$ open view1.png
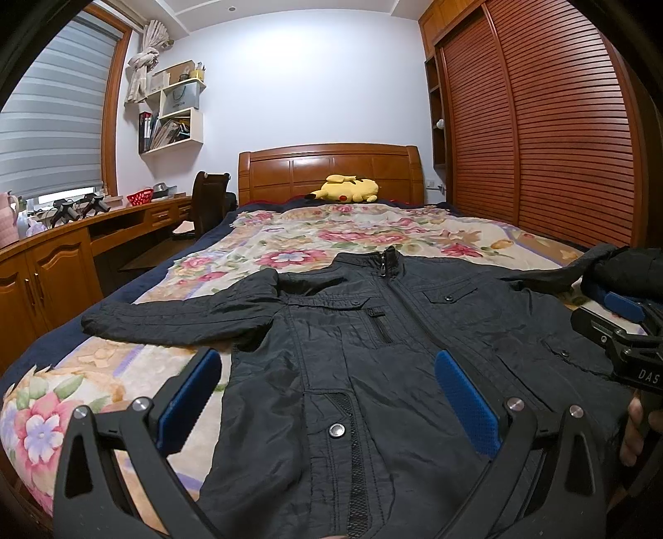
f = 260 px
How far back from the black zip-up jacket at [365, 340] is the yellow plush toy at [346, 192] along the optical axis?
52.4 inches

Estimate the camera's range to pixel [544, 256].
22.2 inches

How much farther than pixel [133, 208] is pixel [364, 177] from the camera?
29.5 inches

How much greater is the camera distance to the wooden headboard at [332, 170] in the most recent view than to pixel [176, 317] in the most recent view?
56.9 inches

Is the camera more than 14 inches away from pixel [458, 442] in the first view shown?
No

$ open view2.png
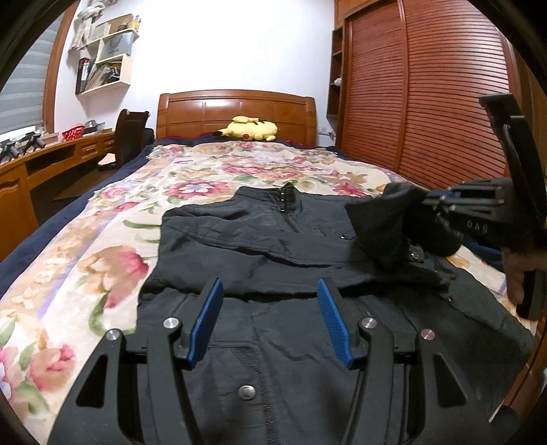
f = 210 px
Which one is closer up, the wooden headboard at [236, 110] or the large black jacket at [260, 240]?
The large black jacket

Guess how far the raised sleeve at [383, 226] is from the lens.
9.3 inches

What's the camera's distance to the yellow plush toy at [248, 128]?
59.3 inches

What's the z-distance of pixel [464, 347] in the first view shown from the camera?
11.1 inches

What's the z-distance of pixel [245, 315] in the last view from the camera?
8.6 inches

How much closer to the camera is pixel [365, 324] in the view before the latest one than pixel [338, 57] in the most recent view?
45.1 inches

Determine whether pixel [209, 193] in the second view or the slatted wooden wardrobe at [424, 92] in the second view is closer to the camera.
Pixel [209, 193] in the second view

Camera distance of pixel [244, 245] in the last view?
12.5 inches

